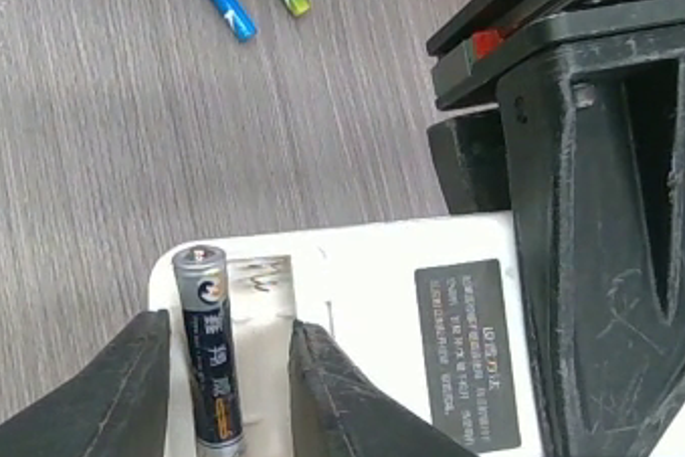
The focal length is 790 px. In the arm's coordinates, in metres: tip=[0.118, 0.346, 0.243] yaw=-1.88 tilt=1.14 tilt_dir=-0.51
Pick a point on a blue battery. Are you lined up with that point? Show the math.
Blue battery: at (241, 23)
Spot straight below the gripper: (226, 331)
Offset right in the image ≈ 0.094 m
Offset up in the image ≈ 0.186 m
Image right, in the arm's axes = (cos(yaw), sin(yaw)) = (cos(-1.88), sin(-1.88)) = (-0.304, -0.953)
Image up, in the arm's axes = (-sin(yaw), cos(yaw)) = (0.953, -0.304)
Move = offset right · image right + offset up · image up = 0.094 · (-0.304, -0.953) + 0.186 · (0.953, -0.304) = (0.149, -0.146) m
New position = tip + move = (0.118, 0.346) + (0.149, -0.146) = (0.267, 0.200) m
Distance to move = √(0.149² + (-0.146)²) = 0.209 m
Lined up (within 0.02 m)? 0.209 ≥ 0.02, so no
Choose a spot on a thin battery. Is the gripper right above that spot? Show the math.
Thin battery: at (201, 265)
Spot straight below the gripper: (226, 331)
Offset right in the image ≈ -0.008 m
Offset up in the image ≈ 0.011 m
Image right, in the arm's axes = (cos(yaw), sin(yaw)) = (cos(-1.88), sin(-1.88)) = (-0.304, -0.953)
Image up, in the arm's axes = (-sin(yaw), cos(yaw)) = (0.953, -0.304)
Move = offset right · image right + offset up · image up = -0.008 · (-0.304, -0.953) + 0.011 · (0.953, -0.304) = (0.013, 0.004) m
New position = tip + move = (0.118, 0.346) + (0.013, 0.004) = (0.131, 0.350) m
Distance to move = √(0.013² + 0.004²) = 0.014 m
Lined up (within 0.02 m)? 0.014 < 0.02, so yes
